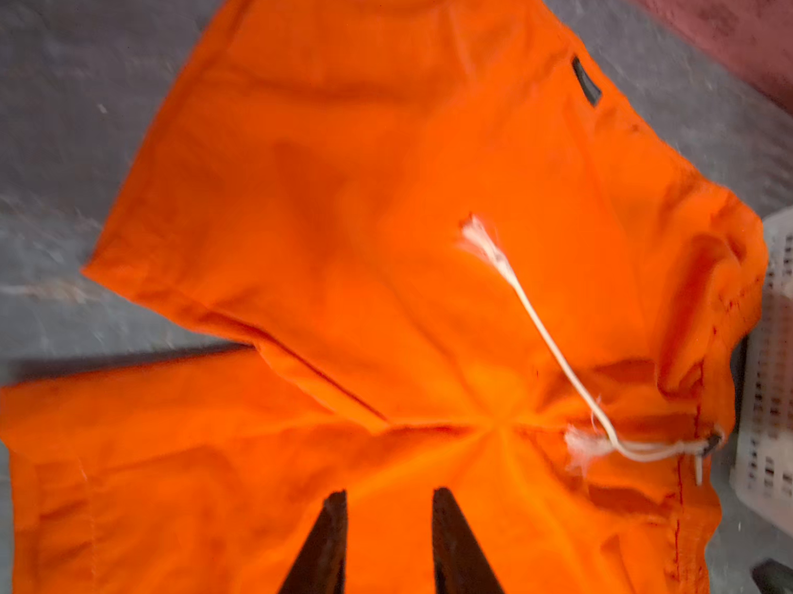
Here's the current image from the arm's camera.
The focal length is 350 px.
Give me the side offset to the white drawstring, measured from the fingertips. Use cm.
Answer: right by 21.6 cm
By how much should the gripper move forward to bring its tips level with the white drawstring? Use cm.
Answer: 15.1 cm
